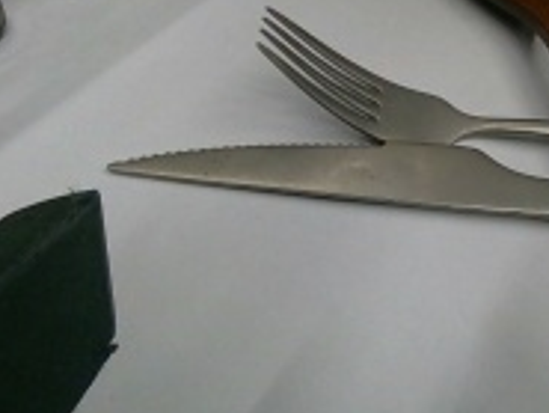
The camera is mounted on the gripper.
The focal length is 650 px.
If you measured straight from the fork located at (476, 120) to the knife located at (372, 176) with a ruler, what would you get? 3.8 centimeters
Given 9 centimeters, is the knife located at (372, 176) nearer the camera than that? no
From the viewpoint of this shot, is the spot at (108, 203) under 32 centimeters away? yes
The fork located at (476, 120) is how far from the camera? 17.8 centimeters
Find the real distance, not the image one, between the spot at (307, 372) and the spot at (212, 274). 3.2 centimeters
